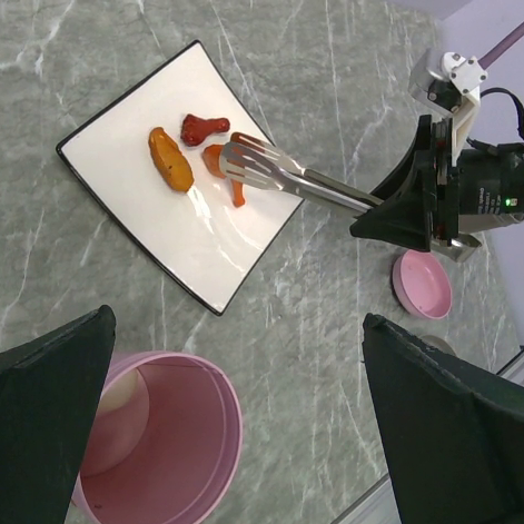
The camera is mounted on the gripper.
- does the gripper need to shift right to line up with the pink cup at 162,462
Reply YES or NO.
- NO.
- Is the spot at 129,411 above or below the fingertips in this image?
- Below.
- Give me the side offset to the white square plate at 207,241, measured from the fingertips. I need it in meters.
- Left: 0.046 m.
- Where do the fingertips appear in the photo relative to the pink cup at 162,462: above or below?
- Above.
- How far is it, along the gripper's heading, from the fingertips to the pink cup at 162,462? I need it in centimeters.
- 1.6 cm.
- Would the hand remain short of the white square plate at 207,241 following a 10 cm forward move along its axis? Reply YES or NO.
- YES.
